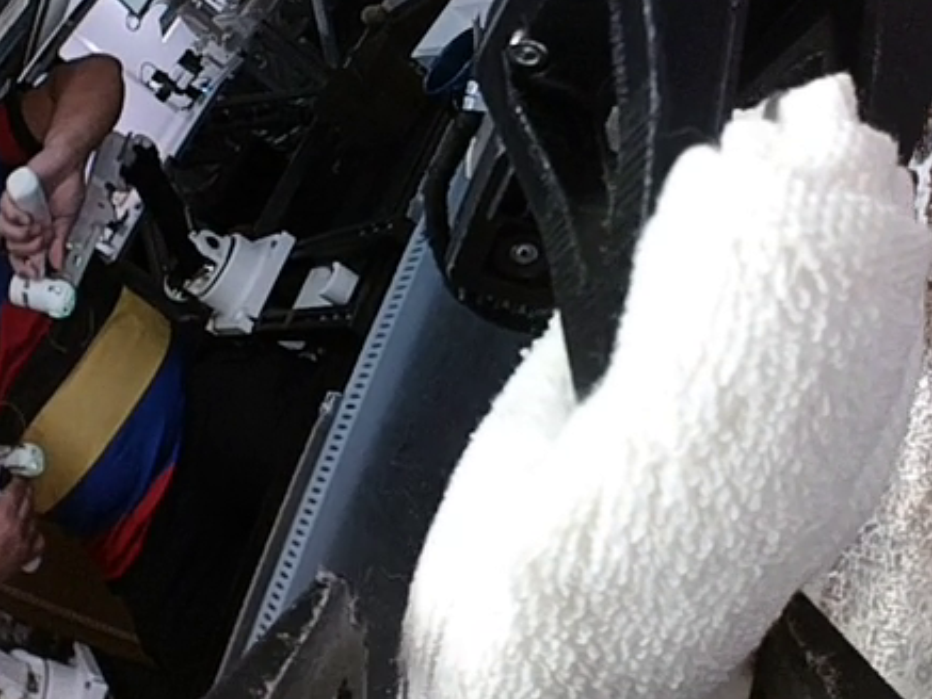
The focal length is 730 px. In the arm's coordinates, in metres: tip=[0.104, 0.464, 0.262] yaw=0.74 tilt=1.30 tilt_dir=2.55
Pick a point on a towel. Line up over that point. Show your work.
Towel: pixel (623, 533)
Going straight down, the gripper lands at: (547, 613)
Error right in the picture ≈ 0.033 m
Error up in the picture ≈ -0.004 m
Picture right, in the arm's axes = (cos(yaw), sin(yaw)) = (cos(0.74), sin(0.74)) = (0.738, 0.674)
Picture up, in the arm's axes = (-sin(yaw), cos(yaw)) = (-0.674, 0.738)
Move = error right · picture right + error up · picture up = 0.033 · (0.738, 0.674) + (-0.004) · (-0.674, 0.738) = (0.027, 0.019) m
Target = tip + move = (0.104, 0.464) + (0.027, 0.019) = (0.131, 0.483) m
Length of the move = √(0.027² + 0.019²) = 0.033 m
Lined up already (within 0.02 m)? 0.033 ≥ 0.02, so no
